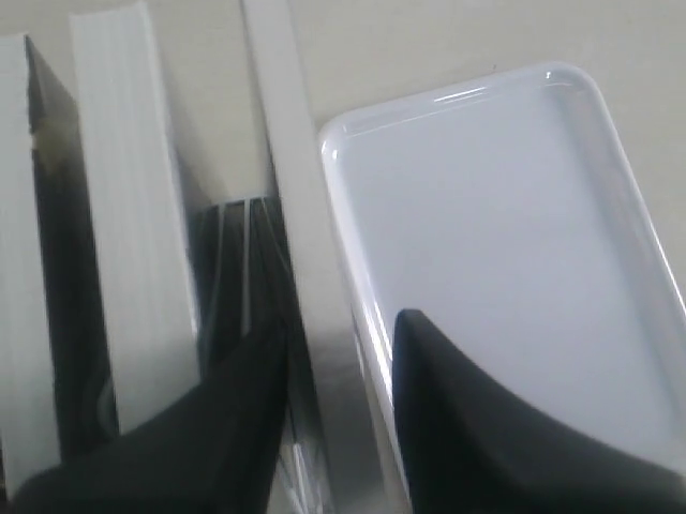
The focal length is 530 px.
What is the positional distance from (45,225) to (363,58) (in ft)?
0.90

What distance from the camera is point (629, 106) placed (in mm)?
356

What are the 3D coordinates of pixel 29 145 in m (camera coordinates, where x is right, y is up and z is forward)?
(-0.069, 0.020, 0.119)

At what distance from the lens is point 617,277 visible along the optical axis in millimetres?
331

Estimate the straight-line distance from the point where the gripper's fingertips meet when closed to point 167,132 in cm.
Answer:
6.9

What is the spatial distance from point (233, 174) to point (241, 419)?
0.898 feet

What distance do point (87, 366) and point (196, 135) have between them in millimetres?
239

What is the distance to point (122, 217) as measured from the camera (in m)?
0.12

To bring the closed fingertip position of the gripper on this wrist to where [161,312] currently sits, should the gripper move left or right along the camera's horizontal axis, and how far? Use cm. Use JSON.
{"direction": "left", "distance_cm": 4.0}

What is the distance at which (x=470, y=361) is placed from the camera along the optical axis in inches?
3.74

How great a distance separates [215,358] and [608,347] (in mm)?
280

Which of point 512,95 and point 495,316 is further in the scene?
point 512,95

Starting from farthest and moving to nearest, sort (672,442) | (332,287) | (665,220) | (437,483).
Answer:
(665,220), (672,442), (332,287), (437,483)

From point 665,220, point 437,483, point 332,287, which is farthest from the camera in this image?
point 665,220

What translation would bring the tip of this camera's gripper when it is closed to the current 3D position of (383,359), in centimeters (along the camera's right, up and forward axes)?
(2.3, -4.3, 19.2)

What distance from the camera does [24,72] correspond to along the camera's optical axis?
0.403ft

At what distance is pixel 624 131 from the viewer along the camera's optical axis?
0.35 metres

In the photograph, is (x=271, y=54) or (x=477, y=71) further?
(x=477, y=71)

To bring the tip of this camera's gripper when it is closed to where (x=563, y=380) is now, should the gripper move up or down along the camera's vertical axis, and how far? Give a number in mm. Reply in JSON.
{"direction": "down", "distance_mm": 56}

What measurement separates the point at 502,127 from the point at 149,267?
11.33 inches

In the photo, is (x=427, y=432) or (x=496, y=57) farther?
(x=496, y=57)

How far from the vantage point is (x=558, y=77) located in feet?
1.17

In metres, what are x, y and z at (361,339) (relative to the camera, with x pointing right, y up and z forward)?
(0.012, -0.063, 0.312)

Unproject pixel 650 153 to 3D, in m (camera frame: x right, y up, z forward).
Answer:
(0.203, 0.052, 0.350)

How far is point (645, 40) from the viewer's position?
1.205ft

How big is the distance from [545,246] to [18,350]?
11.68 inches

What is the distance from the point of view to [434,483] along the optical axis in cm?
8.7
